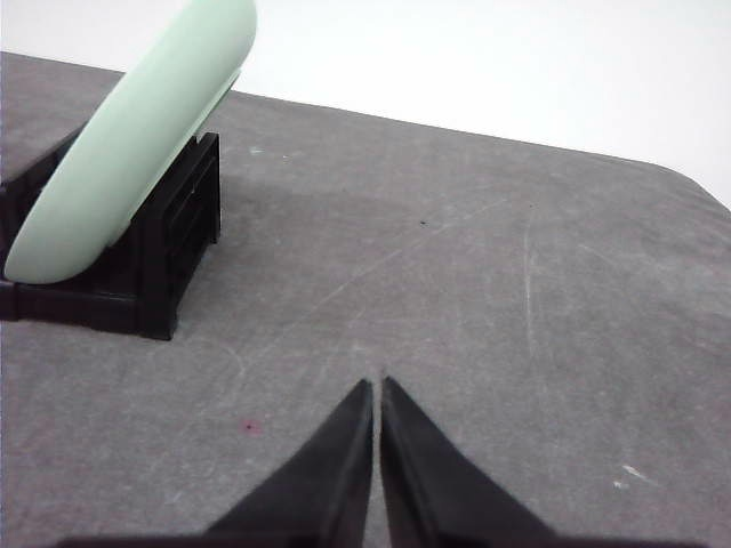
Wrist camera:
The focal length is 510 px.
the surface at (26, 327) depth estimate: 28 cm
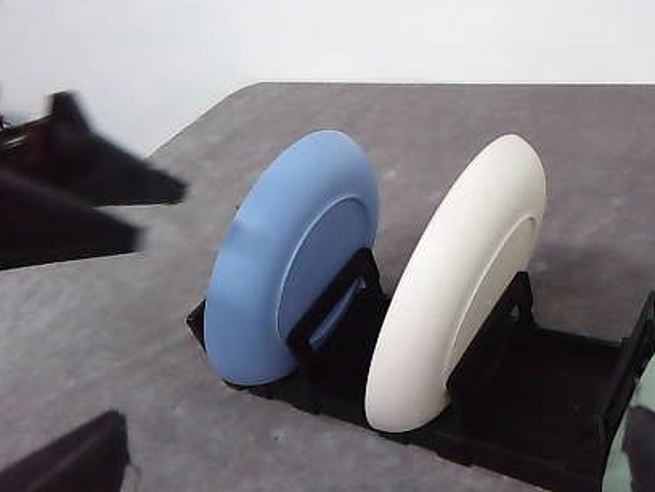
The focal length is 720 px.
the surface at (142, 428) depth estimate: 61 cm
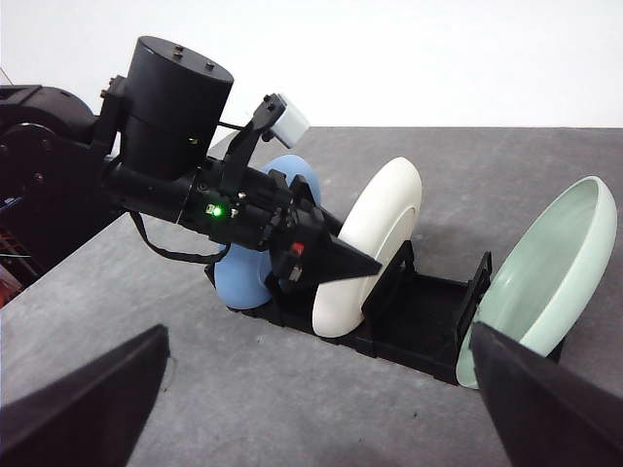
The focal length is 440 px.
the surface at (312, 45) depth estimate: 86 cm
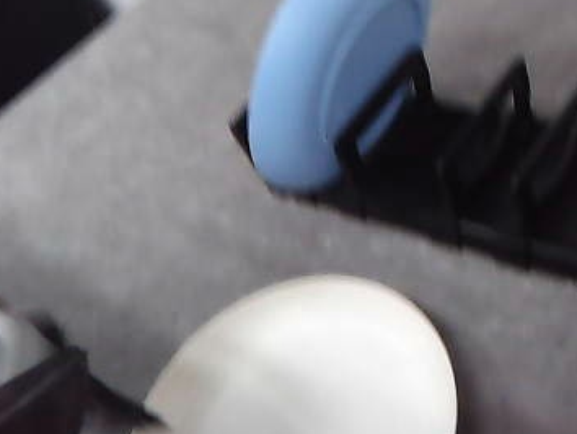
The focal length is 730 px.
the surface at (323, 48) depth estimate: 43 cm
